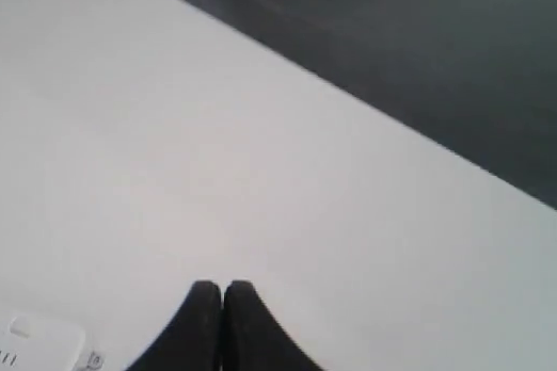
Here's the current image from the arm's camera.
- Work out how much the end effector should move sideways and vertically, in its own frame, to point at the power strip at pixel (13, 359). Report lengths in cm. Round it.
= 14 left / 17 down
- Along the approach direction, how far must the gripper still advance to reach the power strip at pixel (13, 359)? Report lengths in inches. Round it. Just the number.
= 9
